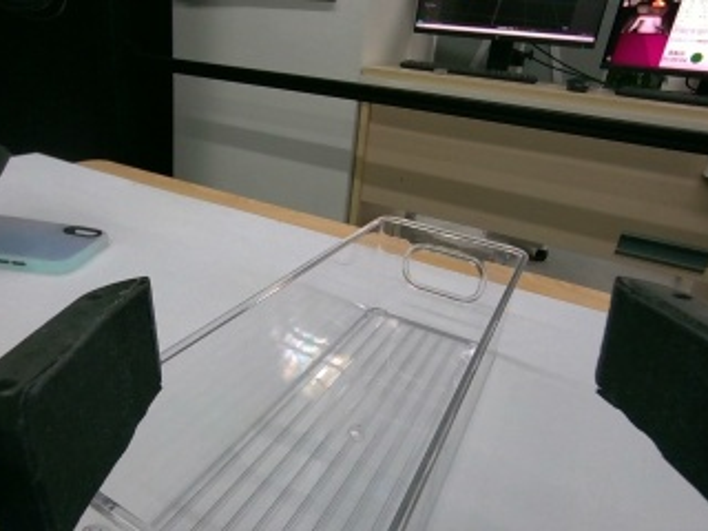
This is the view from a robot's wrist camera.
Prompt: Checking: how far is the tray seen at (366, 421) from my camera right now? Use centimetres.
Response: approximately 25.0 cm

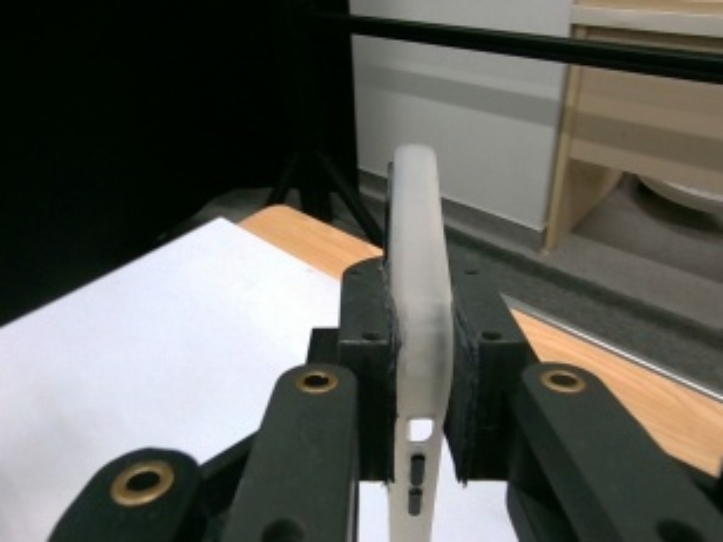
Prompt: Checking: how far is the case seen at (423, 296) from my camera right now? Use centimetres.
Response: approximately 8.6 cm

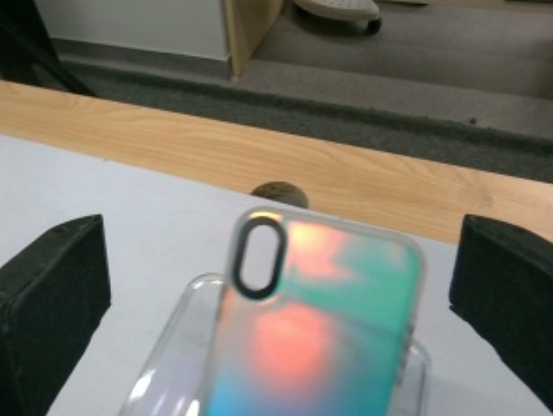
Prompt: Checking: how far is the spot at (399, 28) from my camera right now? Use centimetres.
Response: approximately 168.1 cm

